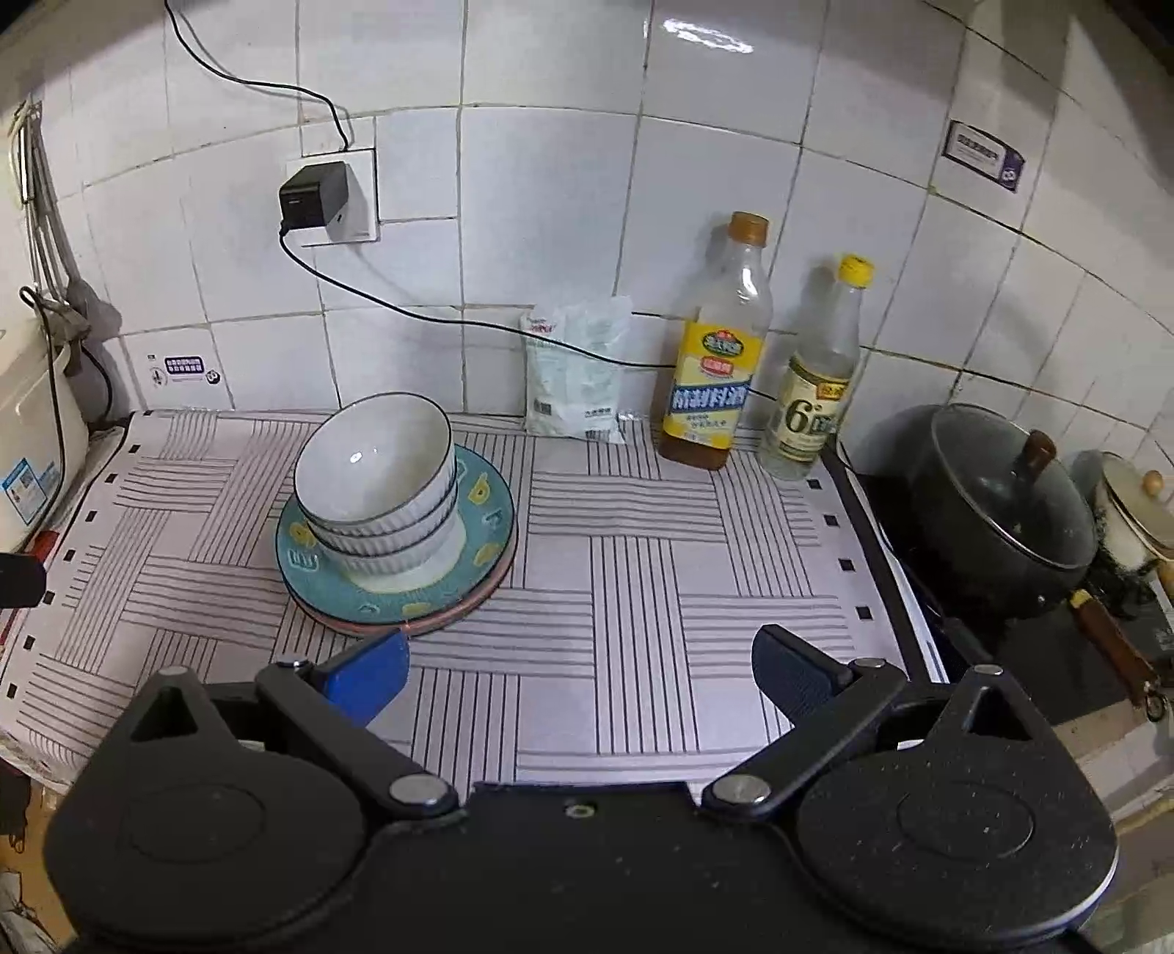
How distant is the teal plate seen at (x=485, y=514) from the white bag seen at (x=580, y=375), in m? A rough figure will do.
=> They're about 0.17m apart.
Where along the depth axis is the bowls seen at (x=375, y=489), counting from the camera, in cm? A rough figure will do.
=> That's 39cm.
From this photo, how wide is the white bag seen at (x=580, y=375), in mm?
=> Best guess: 98mm.
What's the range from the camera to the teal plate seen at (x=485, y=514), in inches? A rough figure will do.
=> The depth is 18in.
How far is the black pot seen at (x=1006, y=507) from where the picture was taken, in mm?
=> I'd say 461mm.
